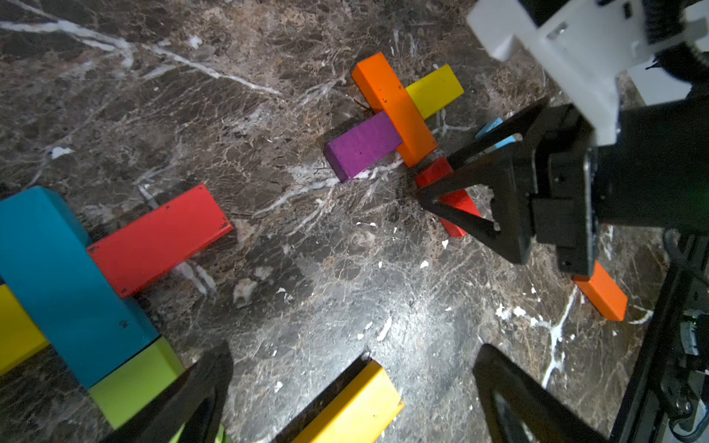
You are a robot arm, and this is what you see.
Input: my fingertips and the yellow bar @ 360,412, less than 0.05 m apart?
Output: No
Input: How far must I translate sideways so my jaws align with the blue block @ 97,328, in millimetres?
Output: 120 mm left or so.
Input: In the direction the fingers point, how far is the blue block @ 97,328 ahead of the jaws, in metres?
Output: It's 0.020 m.
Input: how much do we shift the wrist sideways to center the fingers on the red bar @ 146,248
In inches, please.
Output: About 4.2 in left, I think.
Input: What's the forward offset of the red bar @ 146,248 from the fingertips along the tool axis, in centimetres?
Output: Estimated 4.7 cm.
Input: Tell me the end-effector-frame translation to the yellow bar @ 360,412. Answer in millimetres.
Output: Shift 8 mm right, 84 mm down and 23 mm forward.
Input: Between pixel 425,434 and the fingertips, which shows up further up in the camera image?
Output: In the camera image, the fingertips appear further up.
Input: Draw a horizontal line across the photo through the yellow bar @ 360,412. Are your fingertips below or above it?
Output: The fingertips appear above the yellow bar @ 360,412 in the photo.
